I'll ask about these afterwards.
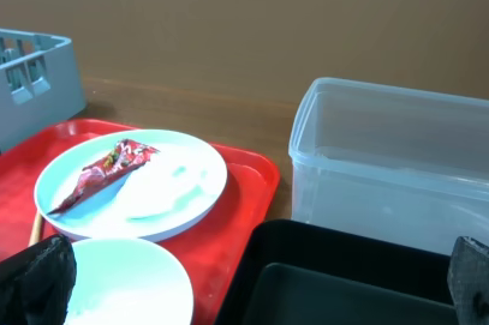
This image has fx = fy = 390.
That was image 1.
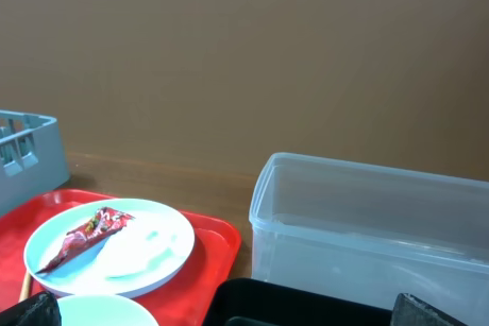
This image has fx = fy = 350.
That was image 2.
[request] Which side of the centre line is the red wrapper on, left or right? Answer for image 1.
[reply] Left
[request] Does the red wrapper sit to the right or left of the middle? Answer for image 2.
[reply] Left
